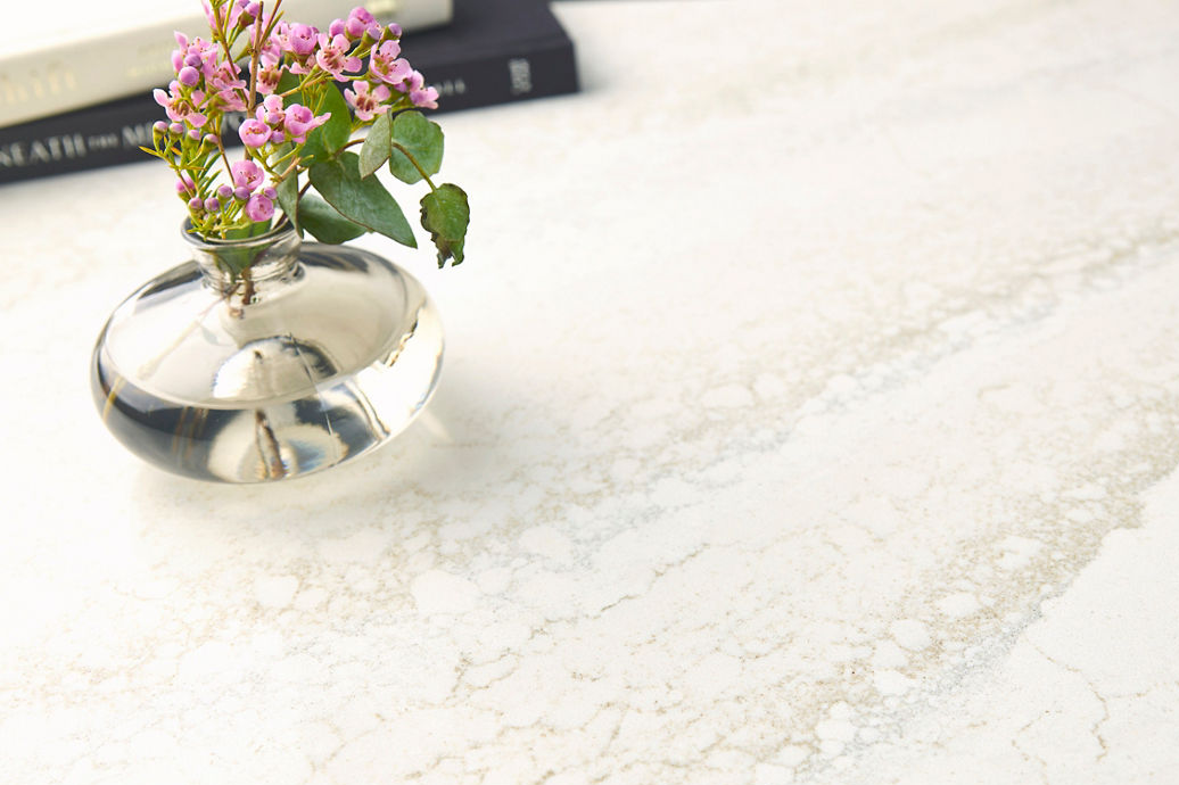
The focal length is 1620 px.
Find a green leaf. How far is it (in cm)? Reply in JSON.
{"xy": [362, 198], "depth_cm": 49.8}
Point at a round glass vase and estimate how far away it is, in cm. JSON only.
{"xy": [266, 358], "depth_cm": 53.0}
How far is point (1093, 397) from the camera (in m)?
0.620
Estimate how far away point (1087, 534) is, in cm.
55.8
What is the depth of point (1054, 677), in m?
0.510
